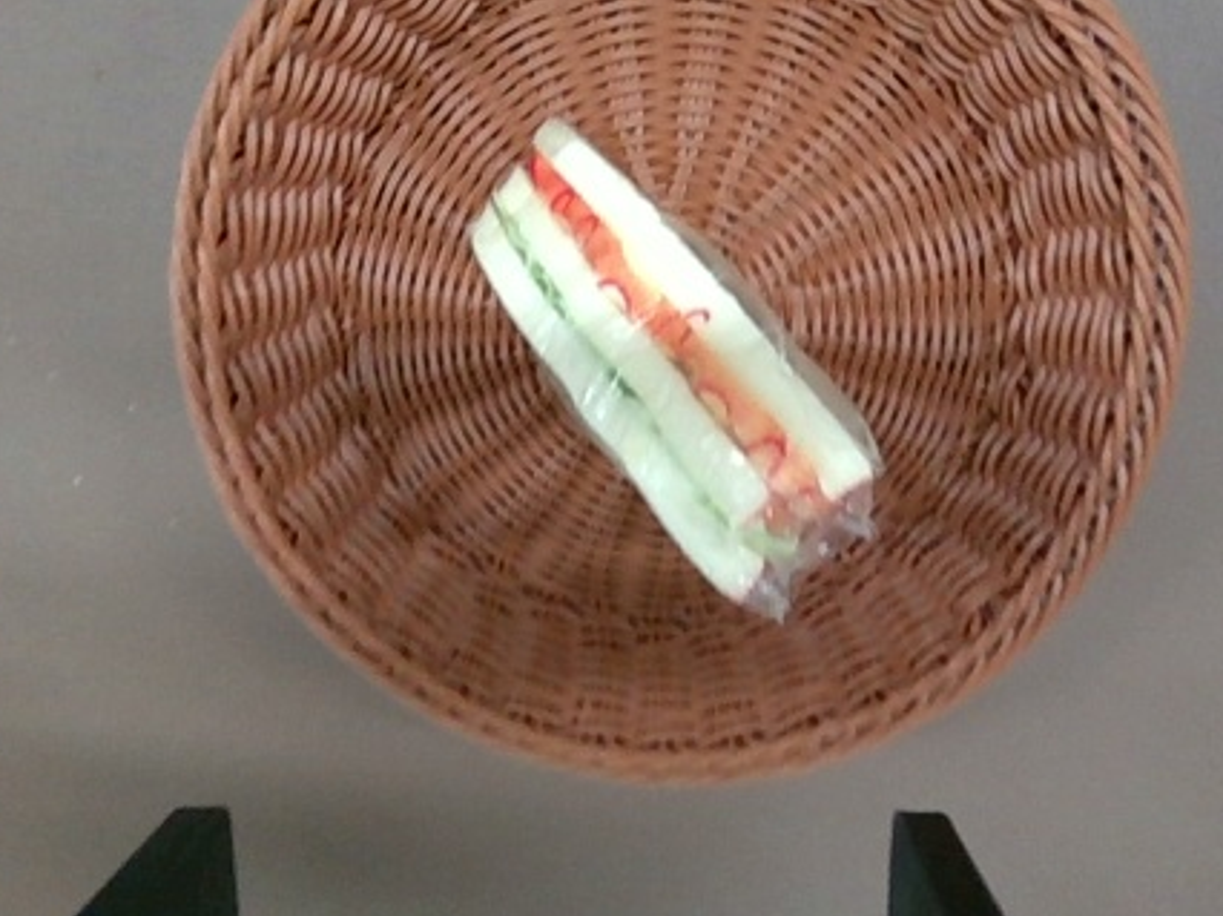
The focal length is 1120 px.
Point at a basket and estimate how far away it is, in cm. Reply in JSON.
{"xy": [813, 27], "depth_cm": 33.6}
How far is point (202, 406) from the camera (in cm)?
33.1
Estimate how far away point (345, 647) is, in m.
0.35
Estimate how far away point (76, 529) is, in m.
0.40
